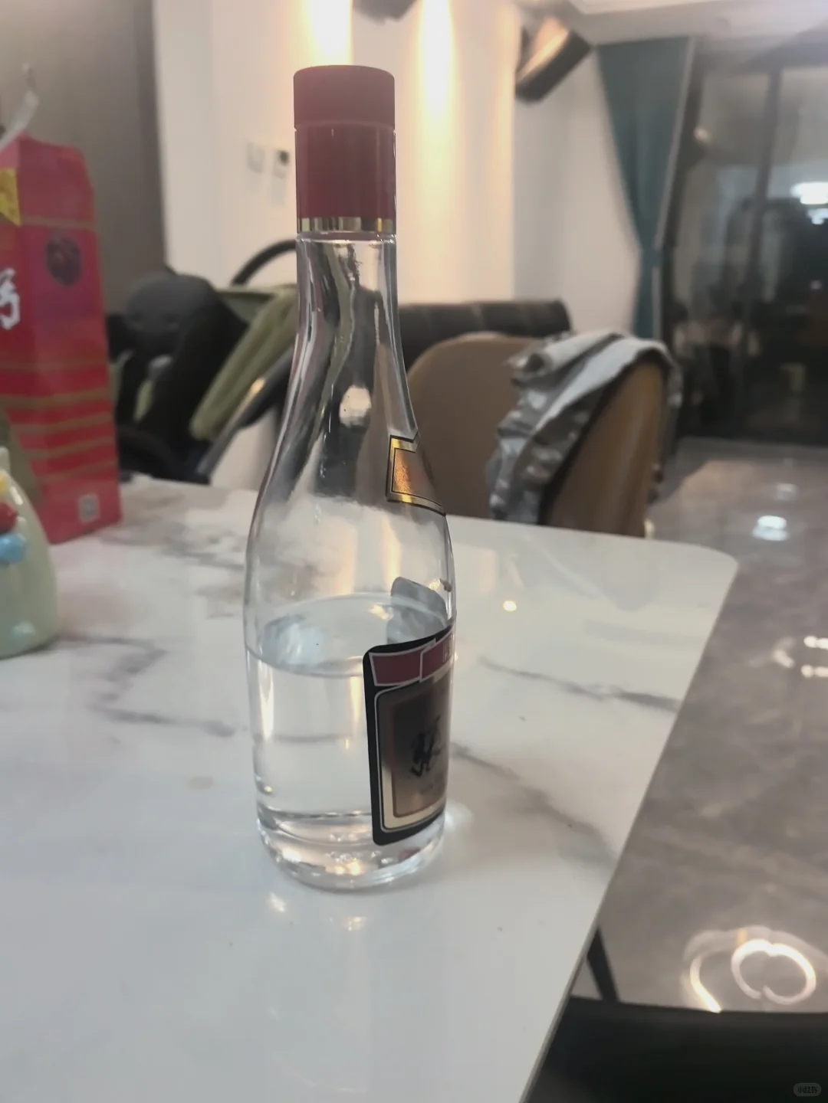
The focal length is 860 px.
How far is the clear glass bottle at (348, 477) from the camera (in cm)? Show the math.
Edge pixels: (348, 67), (348, 887)
Actual span ~ 28.4 cm
Apparent span = 887 - 67 = 820 px
Distance from the camera = focal length * actual span / apparent span = 860 * 28.4 / 820 = 29.8 cm
